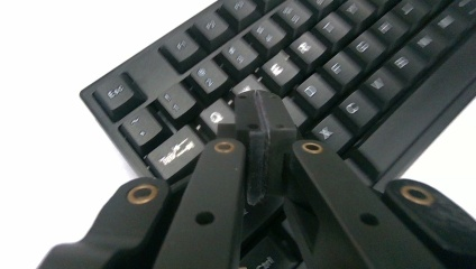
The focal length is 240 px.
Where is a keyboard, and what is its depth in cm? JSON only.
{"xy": [364, 63], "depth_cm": 12.0}
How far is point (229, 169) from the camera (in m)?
0.066
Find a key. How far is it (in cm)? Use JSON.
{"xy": [171, 159], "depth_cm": 10.2}
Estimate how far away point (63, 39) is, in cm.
14.2
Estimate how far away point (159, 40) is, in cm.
12.3
